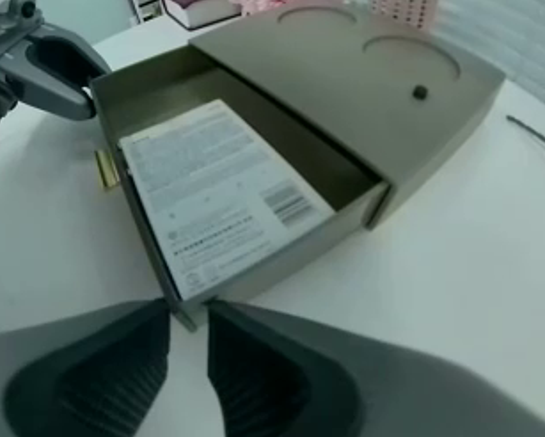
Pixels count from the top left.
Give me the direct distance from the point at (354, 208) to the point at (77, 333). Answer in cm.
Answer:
About 13.3cm.
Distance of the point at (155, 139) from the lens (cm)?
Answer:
Roughly 18.8cm from the viewpoint.
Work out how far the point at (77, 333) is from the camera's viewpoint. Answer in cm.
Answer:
6.6cm, roughly.
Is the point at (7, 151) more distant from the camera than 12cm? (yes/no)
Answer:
yes
